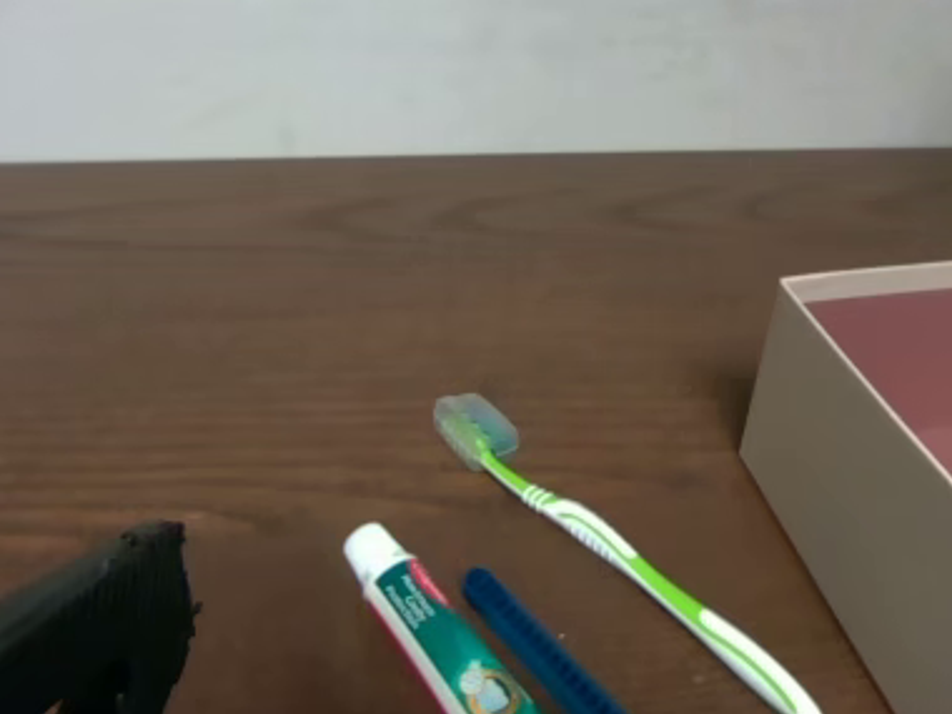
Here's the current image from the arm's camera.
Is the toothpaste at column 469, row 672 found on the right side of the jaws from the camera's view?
No

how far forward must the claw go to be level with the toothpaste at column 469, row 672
0.093m

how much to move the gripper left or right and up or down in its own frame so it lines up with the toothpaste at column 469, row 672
Left by 0.027m, down by 0.141m

